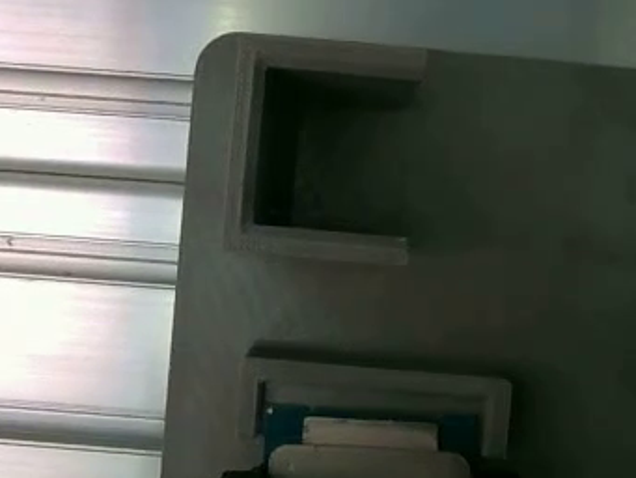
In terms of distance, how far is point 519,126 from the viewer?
16.7 centimetres

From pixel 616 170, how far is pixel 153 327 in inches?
4.45

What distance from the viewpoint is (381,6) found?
0.171m

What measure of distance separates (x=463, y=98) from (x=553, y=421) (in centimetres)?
7.7

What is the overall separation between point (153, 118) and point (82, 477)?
8.7cm

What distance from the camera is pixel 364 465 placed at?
0.493 feet

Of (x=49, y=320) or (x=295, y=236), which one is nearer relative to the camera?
(x=295, y=236)

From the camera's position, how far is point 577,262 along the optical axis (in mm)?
168

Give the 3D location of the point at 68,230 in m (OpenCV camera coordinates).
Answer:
(-0.059, -0.002, 0.176)

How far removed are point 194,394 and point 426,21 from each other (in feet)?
0.334

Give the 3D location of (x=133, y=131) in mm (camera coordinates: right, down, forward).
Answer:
(-43, -25, 174)

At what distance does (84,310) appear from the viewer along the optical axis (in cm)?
17.6

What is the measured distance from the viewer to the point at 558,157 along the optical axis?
16.7cm

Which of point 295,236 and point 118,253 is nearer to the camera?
point 295,236

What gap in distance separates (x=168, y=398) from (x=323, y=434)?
3.9 cm

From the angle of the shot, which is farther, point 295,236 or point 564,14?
point 564,14

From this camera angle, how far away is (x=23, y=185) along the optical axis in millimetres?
175

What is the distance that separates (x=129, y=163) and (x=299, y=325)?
55mm

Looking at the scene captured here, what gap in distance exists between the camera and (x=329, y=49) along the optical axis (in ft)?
0.433

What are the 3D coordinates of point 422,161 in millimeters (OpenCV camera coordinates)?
(24, -18, 167)

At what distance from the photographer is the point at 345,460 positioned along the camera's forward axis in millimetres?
150
